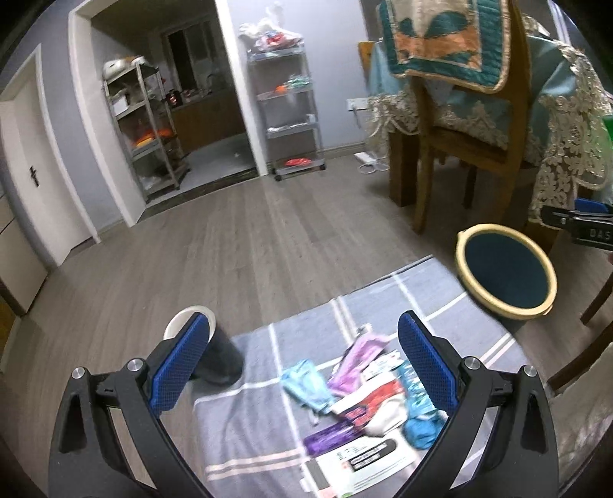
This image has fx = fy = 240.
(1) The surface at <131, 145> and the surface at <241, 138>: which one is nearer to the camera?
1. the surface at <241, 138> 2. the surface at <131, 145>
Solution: 2
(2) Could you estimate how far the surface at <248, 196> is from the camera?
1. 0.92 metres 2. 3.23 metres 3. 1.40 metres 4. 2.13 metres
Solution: 3
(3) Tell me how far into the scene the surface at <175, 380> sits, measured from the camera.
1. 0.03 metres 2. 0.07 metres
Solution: 2
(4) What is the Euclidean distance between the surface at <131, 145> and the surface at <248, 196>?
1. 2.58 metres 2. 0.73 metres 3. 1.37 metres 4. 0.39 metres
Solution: 3
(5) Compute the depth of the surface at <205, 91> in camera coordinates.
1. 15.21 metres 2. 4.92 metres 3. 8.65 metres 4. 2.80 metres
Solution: 4
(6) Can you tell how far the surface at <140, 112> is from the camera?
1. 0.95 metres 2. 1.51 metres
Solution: 2
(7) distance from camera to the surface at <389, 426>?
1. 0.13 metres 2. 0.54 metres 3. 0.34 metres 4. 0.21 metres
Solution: 4
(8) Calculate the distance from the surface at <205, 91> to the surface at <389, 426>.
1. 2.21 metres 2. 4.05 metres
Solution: 2
